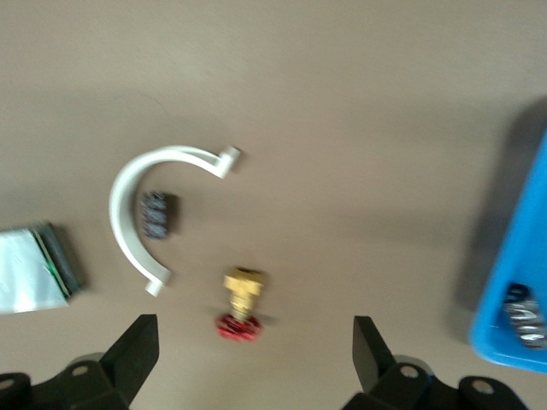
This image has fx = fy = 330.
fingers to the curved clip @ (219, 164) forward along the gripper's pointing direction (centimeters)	15.9
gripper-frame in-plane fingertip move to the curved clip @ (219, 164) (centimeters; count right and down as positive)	-4.4, -9.1
